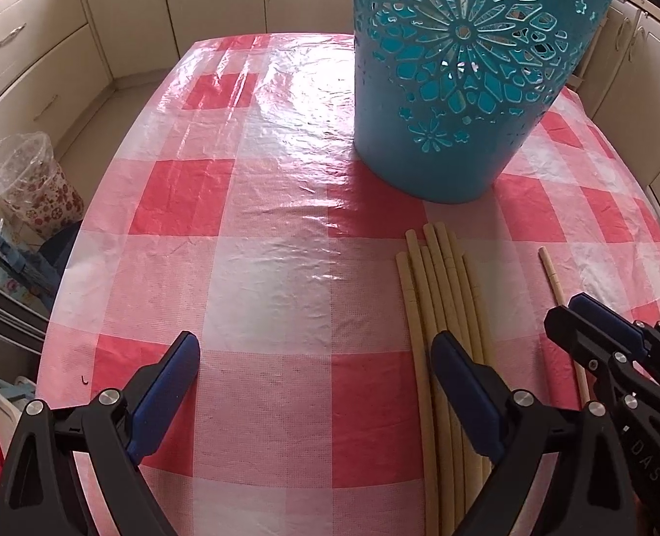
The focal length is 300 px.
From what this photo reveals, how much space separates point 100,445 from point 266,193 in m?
0.14

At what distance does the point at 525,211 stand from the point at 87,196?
1.02 metres

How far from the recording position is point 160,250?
13.5cm

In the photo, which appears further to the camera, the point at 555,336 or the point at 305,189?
the point at 305,189

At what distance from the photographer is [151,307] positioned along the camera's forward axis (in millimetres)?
121

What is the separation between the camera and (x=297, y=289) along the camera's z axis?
0.13 meters

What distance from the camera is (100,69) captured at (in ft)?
2.53

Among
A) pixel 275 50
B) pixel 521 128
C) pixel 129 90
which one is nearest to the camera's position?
pixel 521 128

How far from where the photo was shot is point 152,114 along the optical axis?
0.18 m

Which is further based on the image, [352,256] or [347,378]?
[352,256]

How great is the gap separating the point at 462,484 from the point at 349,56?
1.092 feet

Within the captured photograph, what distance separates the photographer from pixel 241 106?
0.19 meters

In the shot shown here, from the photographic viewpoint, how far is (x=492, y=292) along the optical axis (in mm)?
139

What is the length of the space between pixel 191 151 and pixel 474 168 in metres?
0.17

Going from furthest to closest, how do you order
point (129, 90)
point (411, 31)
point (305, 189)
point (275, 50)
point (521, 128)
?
point (129, 90) > point (275, 50) > point (305, 189) > point (521, 128) > point (411, 31)

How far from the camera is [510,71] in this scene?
80 mm

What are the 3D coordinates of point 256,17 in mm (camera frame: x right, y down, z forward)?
(-243, -861, 750)

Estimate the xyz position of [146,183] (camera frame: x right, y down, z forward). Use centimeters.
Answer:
(-11.0, -5.0, 15.2)

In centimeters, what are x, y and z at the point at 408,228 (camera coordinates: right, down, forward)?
(4.1, -2.0, 15.3)

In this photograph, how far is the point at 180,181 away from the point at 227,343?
0.328 feet

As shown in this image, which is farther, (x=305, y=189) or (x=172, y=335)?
(x=305, y=189)

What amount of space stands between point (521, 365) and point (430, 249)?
0.252 ft

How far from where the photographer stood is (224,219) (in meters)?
0.15
